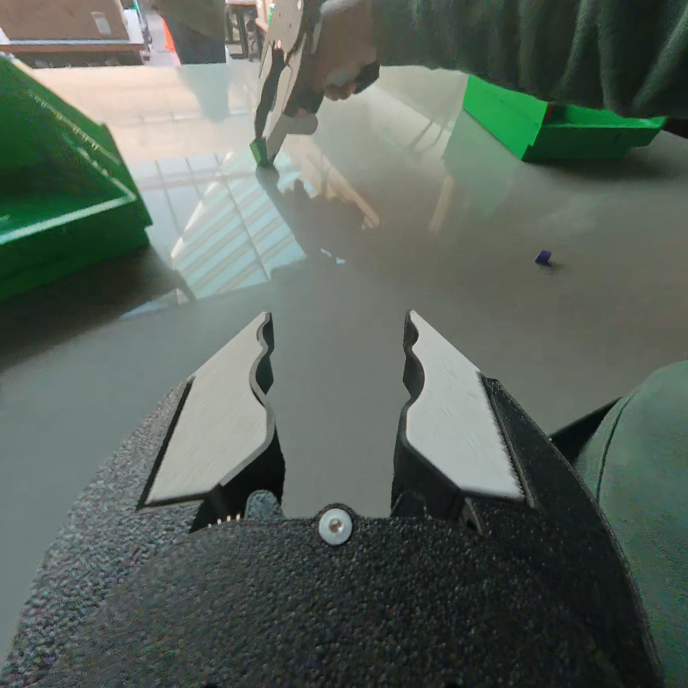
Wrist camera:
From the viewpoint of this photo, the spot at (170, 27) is 156 cm away.
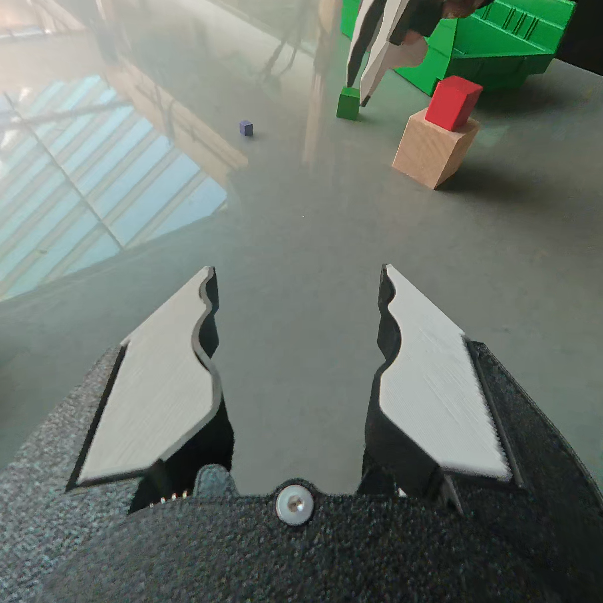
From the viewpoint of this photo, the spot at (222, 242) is 25 cm away.
